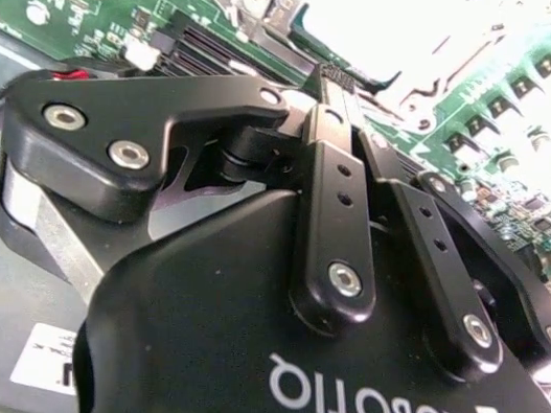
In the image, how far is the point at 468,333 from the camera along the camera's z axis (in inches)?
2.54

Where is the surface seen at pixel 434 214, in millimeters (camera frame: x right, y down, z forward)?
(35, 2, 91)

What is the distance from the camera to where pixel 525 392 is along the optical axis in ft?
0.23

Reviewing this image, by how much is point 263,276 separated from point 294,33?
4.20 inches

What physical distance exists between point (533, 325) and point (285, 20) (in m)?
0.12

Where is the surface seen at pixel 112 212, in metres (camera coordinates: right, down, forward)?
(-0.027, 0.001, 0.069)

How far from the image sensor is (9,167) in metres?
0.07

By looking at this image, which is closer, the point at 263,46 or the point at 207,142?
the point at 207,142

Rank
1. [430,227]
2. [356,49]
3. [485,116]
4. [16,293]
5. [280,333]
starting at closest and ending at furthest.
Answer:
1. [280,333]
2. [430,227]
3. [16,293]
4. [356,49]
5. [485,116]

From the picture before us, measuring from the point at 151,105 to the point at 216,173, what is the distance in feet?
0.10

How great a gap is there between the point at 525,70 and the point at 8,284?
7.21 inches

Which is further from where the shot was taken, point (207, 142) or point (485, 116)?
point (485, 116)

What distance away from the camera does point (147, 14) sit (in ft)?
0.49

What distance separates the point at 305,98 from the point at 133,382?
9.4 centimetres

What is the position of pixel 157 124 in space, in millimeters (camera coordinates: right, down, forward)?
(-22, -15, 79)

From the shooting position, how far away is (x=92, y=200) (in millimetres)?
68

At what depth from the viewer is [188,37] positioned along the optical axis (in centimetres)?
15.0

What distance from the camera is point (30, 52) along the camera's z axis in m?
0.16

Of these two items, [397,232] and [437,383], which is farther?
[397,232]

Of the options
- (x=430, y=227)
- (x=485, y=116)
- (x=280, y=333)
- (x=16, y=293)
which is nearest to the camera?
(x=280, y=333)

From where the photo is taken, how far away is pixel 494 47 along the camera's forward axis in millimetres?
142

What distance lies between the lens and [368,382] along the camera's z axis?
2.25 inches

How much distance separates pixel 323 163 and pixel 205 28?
9.3 cm
